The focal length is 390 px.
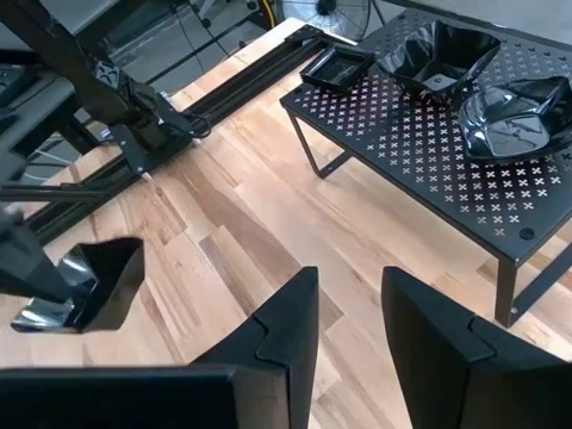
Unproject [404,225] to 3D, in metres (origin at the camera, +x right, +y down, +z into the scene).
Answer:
(0.145, 0.014, 0.459)

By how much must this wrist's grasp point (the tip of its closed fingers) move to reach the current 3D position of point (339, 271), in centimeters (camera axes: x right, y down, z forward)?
(4.4, 4.9, 34.8)

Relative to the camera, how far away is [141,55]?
350.3 centimetres

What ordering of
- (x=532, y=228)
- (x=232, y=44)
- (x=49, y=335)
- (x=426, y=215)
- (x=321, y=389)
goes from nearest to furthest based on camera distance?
(x=532, y=228) → (x=321, y=389) → (x=426, y=215) → (x=49, y=335) → (x=232, y=44)

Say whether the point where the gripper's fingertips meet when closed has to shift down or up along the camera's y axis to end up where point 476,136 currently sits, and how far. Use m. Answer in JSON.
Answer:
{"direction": "up", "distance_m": 0.080}

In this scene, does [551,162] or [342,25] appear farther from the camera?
[342,25]

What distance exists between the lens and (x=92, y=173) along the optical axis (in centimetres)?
74.5

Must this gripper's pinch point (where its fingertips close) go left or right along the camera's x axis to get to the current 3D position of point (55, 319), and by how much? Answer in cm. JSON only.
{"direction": "left", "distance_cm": 20.9}

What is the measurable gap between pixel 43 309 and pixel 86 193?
0.383m

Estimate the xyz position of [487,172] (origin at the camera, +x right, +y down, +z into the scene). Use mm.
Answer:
(166, -35, 304)

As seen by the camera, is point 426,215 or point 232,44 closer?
point 426,215

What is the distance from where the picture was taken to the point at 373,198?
1.643 feet

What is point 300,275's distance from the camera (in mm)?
96

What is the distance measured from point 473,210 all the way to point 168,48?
3593 mm

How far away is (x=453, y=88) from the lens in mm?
334

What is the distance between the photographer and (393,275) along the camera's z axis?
0.094 meters

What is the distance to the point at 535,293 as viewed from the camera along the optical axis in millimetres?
360

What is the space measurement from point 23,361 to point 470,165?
609 millimetres

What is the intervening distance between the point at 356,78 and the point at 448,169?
0.155 metres

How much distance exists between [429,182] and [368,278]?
157 mm

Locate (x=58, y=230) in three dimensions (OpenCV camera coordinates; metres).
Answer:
(-0.385, 0.027, 0.689)

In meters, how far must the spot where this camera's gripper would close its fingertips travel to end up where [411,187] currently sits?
0.235

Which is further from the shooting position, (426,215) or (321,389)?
(426,215)

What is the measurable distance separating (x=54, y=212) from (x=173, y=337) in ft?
1.246

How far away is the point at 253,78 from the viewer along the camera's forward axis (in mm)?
758

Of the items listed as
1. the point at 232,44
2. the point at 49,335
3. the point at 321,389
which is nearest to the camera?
the point at 321,389

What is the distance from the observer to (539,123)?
27.6 cm
